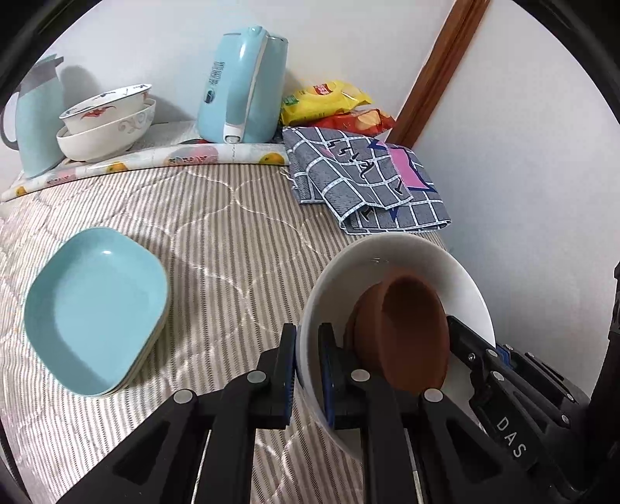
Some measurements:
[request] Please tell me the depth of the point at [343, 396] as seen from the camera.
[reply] 7.1cm
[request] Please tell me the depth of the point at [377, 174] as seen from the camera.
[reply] 34.9cm
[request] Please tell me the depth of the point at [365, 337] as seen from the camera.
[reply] 9.6cm
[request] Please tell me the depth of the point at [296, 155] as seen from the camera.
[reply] 30.1cm
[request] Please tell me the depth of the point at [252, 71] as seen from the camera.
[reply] 20.9cm
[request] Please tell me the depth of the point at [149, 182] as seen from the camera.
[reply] 26.4cm
